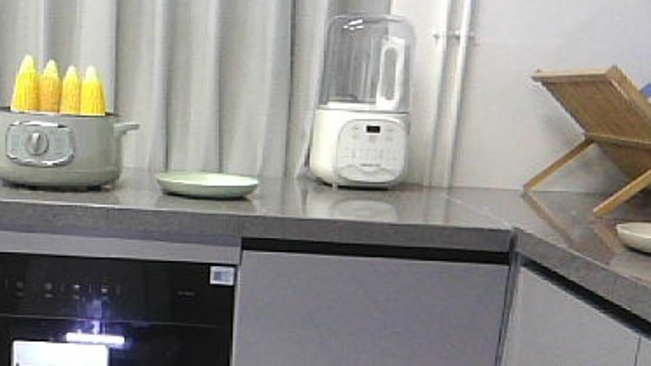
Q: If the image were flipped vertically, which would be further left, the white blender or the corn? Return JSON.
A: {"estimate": "the corn"}
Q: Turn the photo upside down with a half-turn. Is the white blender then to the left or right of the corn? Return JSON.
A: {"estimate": "left"}
